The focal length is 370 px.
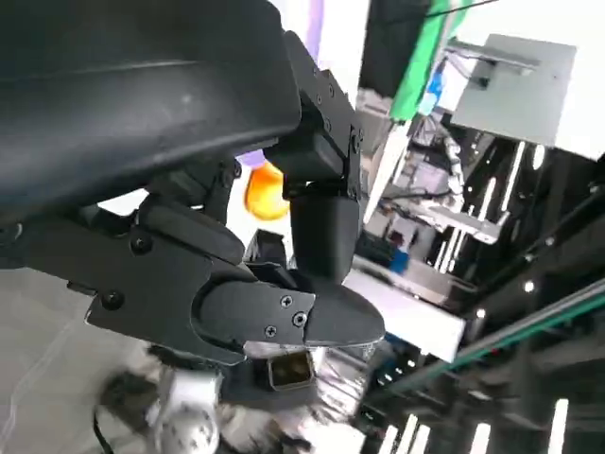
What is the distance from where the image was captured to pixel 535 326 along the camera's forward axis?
3.712m

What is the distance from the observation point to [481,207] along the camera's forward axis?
523.3 cm

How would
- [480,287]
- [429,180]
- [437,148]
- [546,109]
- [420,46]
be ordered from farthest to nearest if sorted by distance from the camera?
[480,287], [429,180], [437,148], [546,109], [420,46]

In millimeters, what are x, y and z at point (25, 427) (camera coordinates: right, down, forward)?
(-992, 701, 1295)

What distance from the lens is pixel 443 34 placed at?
913mm

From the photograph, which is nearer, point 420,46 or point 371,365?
point 420,46

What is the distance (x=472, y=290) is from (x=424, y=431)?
2.116 metres

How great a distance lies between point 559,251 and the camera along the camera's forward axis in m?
3.878

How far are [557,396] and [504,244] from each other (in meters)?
2.242

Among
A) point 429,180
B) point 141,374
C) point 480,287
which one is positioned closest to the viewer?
point 141,374

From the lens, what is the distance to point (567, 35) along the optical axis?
1736 mm

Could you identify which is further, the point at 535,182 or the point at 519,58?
the point at 535,182

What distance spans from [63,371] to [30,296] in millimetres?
418

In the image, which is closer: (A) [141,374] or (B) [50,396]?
(B) [50,396]

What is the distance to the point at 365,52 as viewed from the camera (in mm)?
967

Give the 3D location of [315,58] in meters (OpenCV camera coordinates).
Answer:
(0.009, -0.191, 0.415)

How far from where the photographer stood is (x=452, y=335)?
3.506 meters

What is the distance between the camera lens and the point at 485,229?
8.260ft

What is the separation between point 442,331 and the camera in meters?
3.530

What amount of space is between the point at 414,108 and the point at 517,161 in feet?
14.998

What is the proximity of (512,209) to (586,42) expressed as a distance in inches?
142.44

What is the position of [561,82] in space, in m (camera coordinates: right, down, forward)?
(0.916, -0.529, 1.329)

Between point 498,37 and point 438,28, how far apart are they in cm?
81.6
